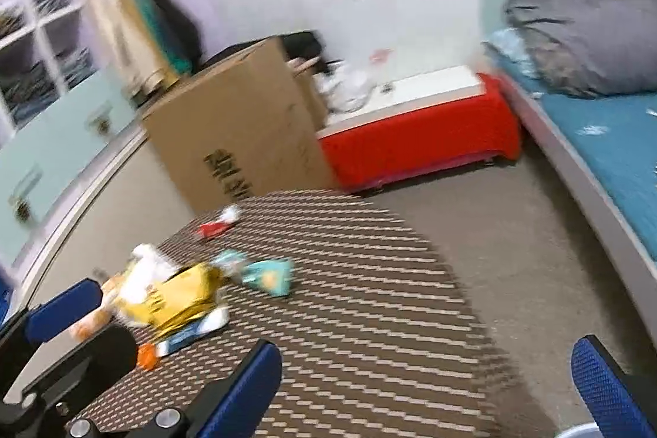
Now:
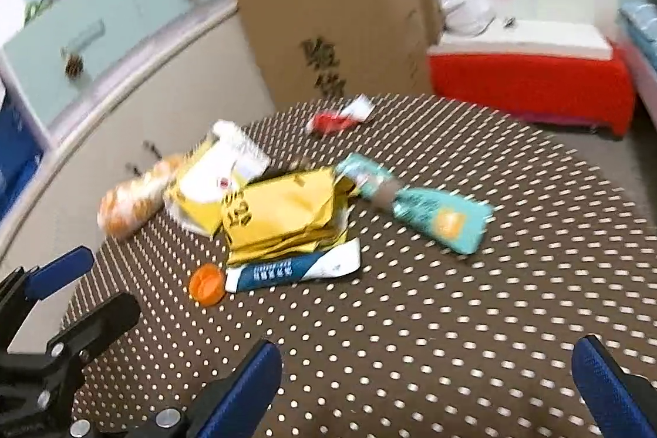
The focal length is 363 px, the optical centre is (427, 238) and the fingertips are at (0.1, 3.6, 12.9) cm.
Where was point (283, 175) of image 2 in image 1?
[181, 272]
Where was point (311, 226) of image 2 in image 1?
[197, 301]
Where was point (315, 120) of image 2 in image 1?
[201, 230]
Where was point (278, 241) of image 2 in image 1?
[181, 315]
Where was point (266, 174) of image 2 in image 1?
[174, 276]
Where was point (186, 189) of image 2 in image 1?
[125, 296]
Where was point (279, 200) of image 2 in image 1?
[178, 288]
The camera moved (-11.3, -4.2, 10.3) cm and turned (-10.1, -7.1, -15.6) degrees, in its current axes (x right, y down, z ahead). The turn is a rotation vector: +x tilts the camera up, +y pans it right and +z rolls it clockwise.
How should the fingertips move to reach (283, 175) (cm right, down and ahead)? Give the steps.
In image 1: (181, 272)
Lens distortion: too large to triangulate
Depth ≈ 27.4 cm
Right of the camera ≈ -11.6 cm
Down from the camera ≈ -5.1 cm
From the fingertips = (right, down, depth) - fingertips = (-11.6, -5.1, 27.4) - (0.1, 3.6, 12.9) = (-11.7, -8.7, 14.5) cm
Between the fingers? no
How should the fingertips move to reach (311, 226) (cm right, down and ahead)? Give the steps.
In image 1: (197, 301)
Lens distortion: too large to triangulate
Depth ≈ 22.1 cm
Right of the camera ≈ -7.3 cm
Down from the camera ≈ -0.8 cm
From the fingertips = (right, down, depth) - fingertips = (-7.3, -0.8, 22.1) - (0.1, 3.6, 12.9) = (-7.4, -4.4, 9.2) cm
Between the fingers? no
